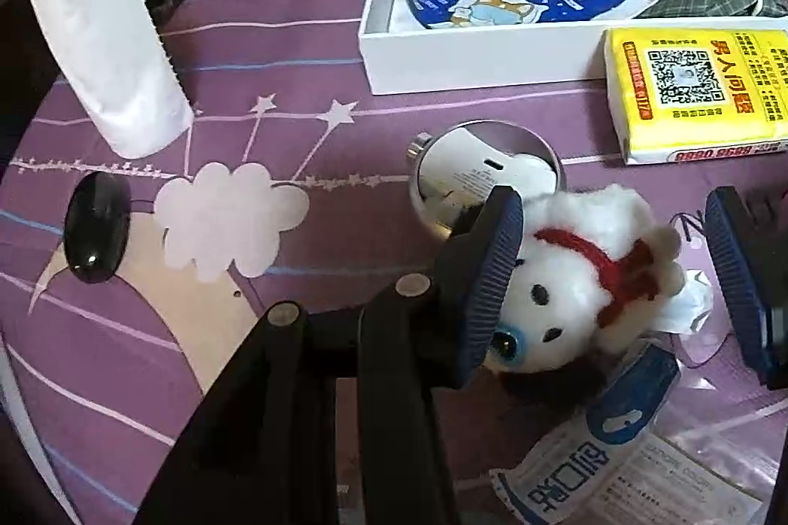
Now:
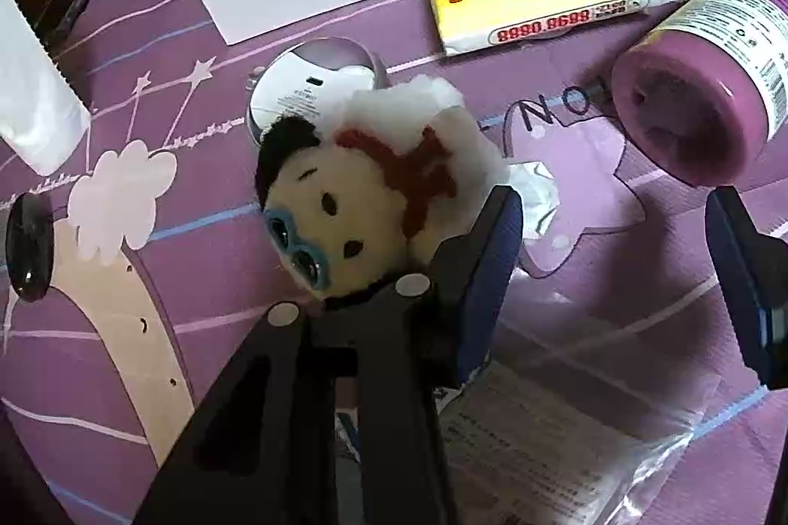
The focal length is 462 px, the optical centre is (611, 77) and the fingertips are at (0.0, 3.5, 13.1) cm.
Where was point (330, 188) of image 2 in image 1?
[541, 280]
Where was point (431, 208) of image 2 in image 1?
[628, 307]
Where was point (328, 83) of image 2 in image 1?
[508, 169]
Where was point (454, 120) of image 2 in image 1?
[665, 237]
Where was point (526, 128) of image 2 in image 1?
[686, 238]
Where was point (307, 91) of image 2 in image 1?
[486, 173]
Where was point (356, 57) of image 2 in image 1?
[533, 148]
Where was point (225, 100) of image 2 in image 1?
[371, 152]
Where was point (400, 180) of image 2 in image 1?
[612, 281]
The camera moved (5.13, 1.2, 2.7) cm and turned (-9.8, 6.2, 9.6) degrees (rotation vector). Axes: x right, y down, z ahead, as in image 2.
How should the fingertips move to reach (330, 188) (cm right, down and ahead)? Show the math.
Same point in image 1: (541, 280)
Lens distortion: too large to triangulate
Depth by eye ≈ 10.7 cm
Right of the camera ≈ -7.7 cm
Down from the camera ≈ 3.0 cm
Offset = (right, down, depth) - fingertips = (-7.7, 3.0, 10.7) - (0.0, 3.5, 13.1) = (-7.7, -0.5, -2.4) cm
Between the fingers? no
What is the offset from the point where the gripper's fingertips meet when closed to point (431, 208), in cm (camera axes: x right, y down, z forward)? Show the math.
Same point in image 1: (628, 307)
Lens distortion: too large to triangulate
Depth by eye ≈ 11.8 cm
Right of the camera ≈ -5.0 cm
Down from the camera ≈ 3.7 cm
Offset = (right, down, depth) - fingertips = (-5.0, 3.7, 11.8) - (0.0, 3.5, 13.1) = (-5.0, 0.2, -1.3) cm
Between the fingers? maybe
